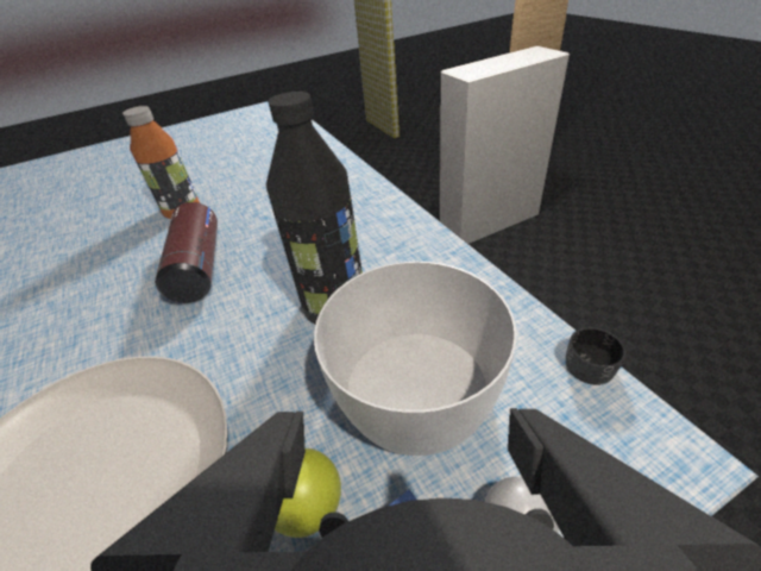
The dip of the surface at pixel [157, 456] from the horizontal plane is 0°.
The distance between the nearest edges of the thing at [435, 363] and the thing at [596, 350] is 5.9 cm.
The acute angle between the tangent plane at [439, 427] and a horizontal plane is 86°.
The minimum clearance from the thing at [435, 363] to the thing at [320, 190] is 2.9 cm.
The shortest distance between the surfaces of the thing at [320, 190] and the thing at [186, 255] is 9.8 cm.
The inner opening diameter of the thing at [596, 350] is 3.7 cm.
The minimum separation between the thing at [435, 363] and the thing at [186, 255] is 17.6 cm.
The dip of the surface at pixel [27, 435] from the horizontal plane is 23°.
